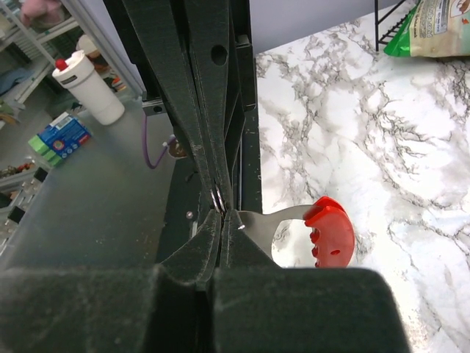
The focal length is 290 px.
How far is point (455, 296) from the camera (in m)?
0.262
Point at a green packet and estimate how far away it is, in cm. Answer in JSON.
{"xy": [435, 29], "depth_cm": 40.5}
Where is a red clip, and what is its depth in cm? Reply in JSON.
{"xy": [332, 235], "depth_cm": 17.1}
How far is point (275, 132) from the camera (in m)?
0.495
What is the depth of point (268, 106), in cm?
54.8
